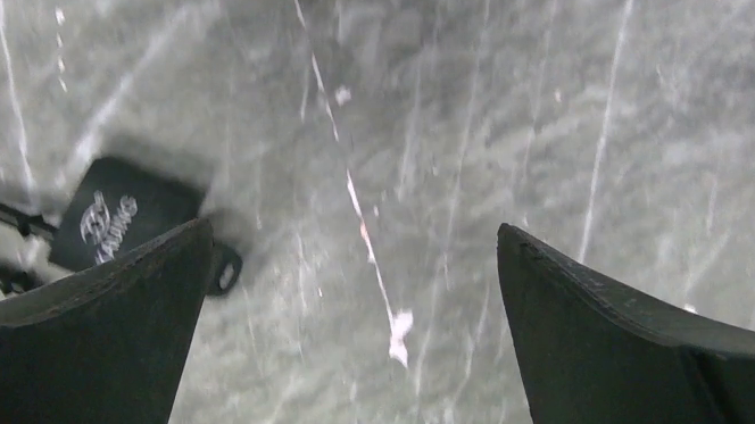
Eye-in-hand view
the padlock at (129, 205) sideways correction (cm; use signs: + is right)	-9.9
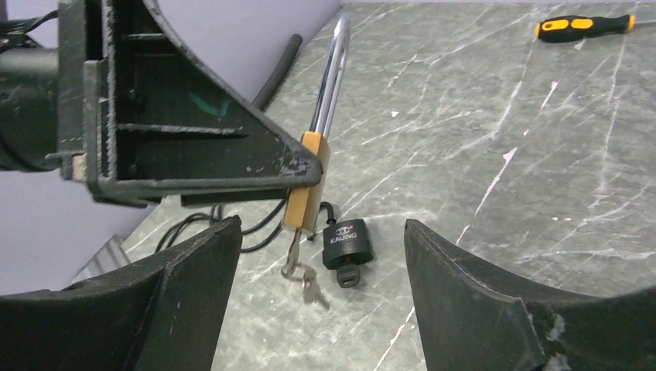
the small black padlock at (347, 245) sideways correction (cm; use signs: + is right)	2.1
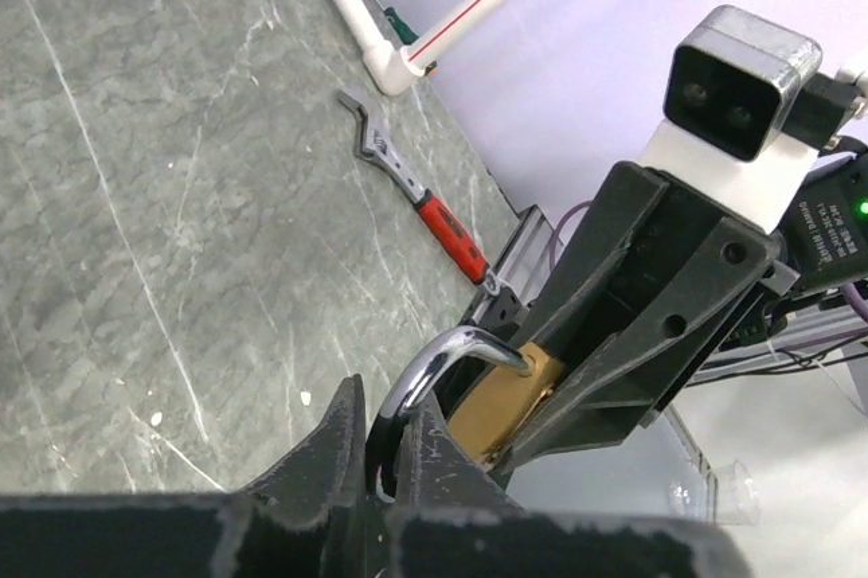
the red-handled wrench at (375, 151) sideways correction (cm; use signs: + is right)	-3.8
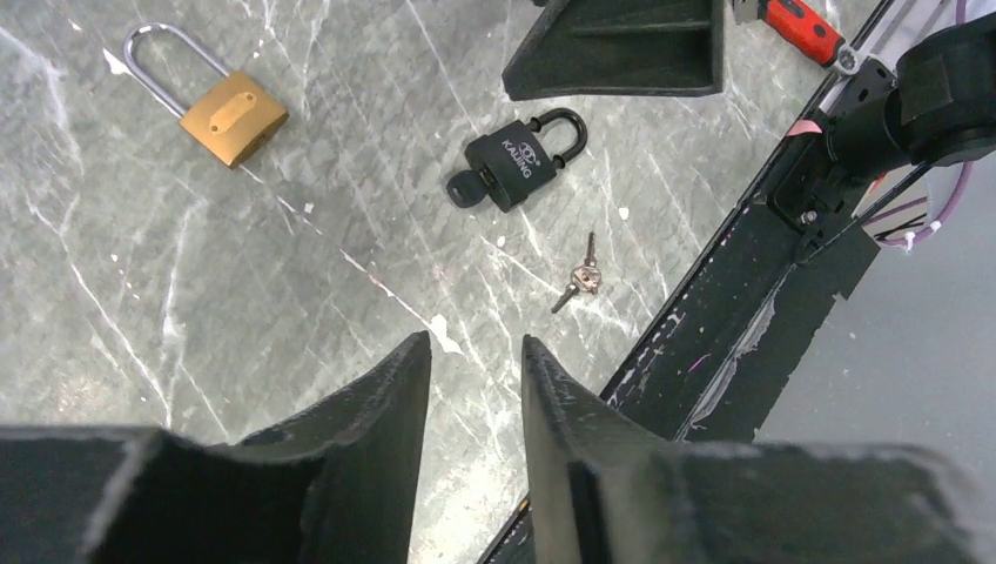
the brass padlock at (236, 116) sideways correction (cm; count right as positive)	-17.5
